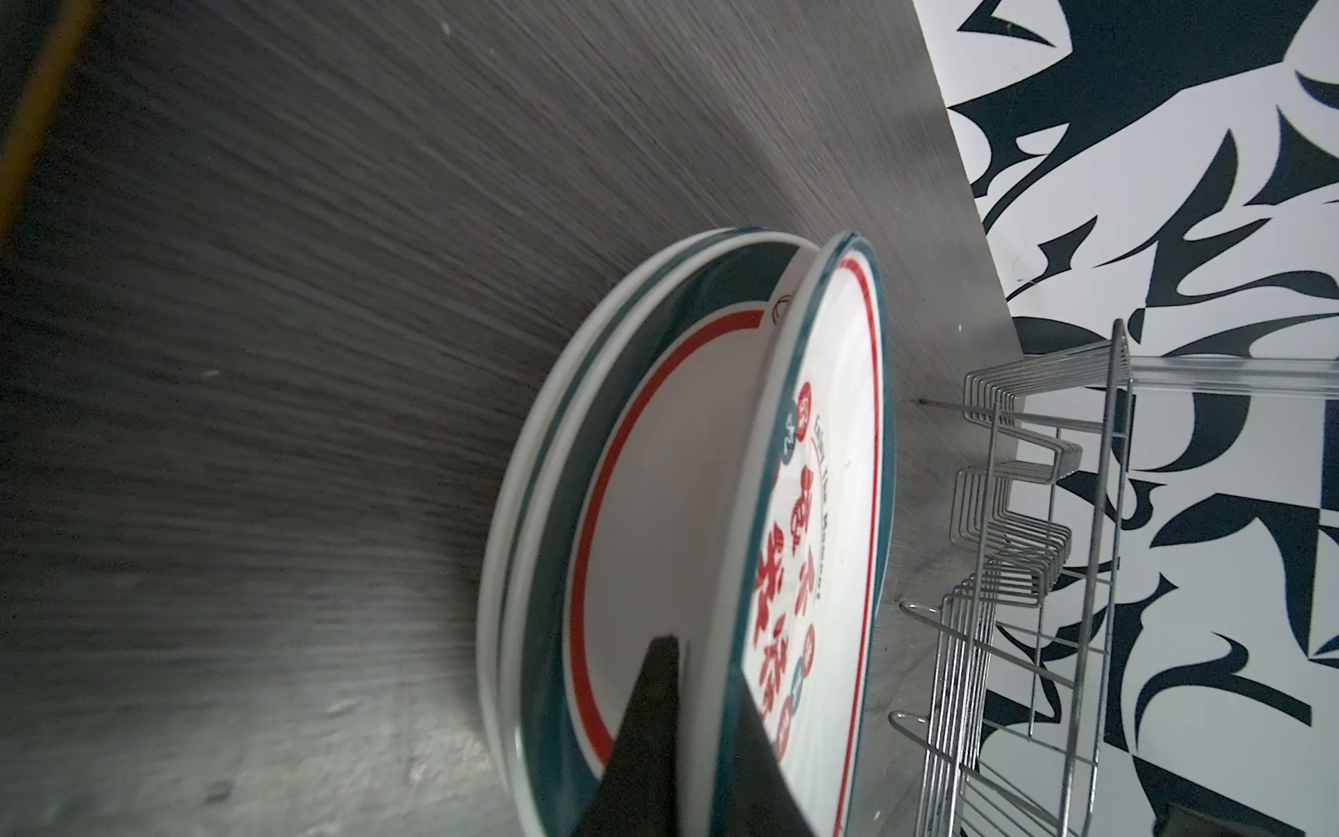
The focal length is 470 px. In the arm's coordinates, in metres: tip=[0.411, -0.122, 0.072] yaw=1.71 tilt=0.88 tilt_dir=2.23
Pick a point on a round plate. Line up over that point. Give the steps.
Round plate: at (783, 588)
Spot straight below the gripper: (533, 581)
Gap right in the picture ≈ 0.053 m
Gap up in the picture ≈ -0.005 m
Picture right, in the arm's axes = (cos(yaw), sin(yaw)) = (cos(1.71), sin(1.71)) = (-0.139, 0.990)
Picture up, in the arm's axes = (-sin(yaw), cos(yaw)) = (-0.990, -0.139)
Move = gap right * picture right + gap up * picture up = 0.053 * (-0.139, 0.990) + (-0.005) * (-0.990, -0.139) = (-0.002, 0.053) m
Goal = tip + move = (0.411, -0.122) + (-0.002, 0.053) = (0.409, -0.069) m
Length of the move = sqrt((-0.002)^2 + 0.053^2) = 0.053 m
Already lined up (within 0.02 m)? 0.053 >= 0.02, so no
